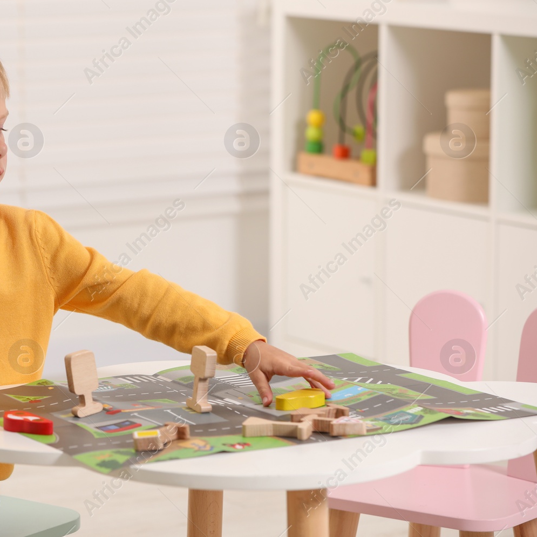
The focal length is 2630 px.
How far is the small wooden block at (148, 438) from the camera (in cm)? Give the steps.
Edges: (133, 441), (162, 442)
True span ≈ 2.9 cm
Span in the image = √((162 - 133)² + (442 - 441)²) = 29 px
Depth = focal length × true span / span in the image = 2630 × 2.9 / 29 = 263.0 cm
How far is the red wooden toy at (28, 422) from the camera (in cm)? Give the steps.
Edges: (3, 419), (53, 425)
True span ≈ 5.2 cm
Span in the image = √((53 - 3)² + (425 - 419)²) = 50 px
Depth = focal length × true span / span in the image = 2630 × 5.2 / 50 = 273.5 cm
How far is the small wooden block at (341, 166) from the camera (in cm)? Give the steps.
Edges: (297, 161), (376, 175)
True span ≈ 16.3 cm
Span in the image = √((376 - 297)² + (175 - 161)²) = 80 px
Depth = focal length × true span / span in the image = 2630 × 16.3 / 80 = 535.9 cm
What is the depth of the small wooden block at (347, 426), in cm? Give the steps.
Edges: (329, 429), (366, 428)
True span ≈ 3.8 cm
Span in the image = √((366 - 329)² + (429 - 428)²) = 37 px
Depth = focal length × true span / span in the image = 2630 × 3.8 / 37 = 270.1 cm
